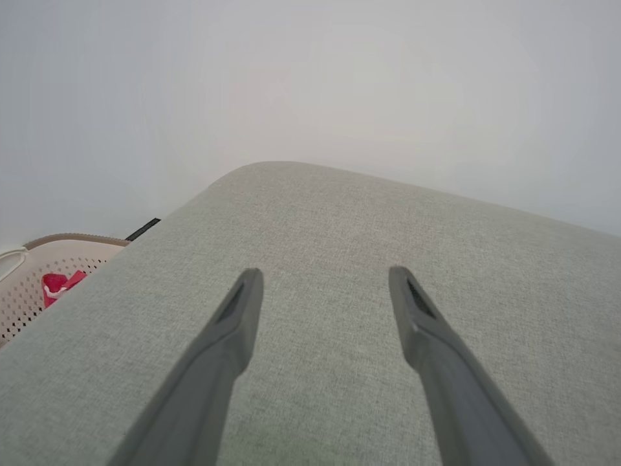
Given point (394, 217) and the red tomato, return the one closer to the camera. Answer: No red tomato visible
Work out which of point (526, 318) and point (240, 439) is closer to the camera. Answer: Point (240, 439)
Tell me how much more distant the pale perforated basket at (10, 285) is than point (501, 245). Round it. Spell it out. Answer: Thirty-one centimetres
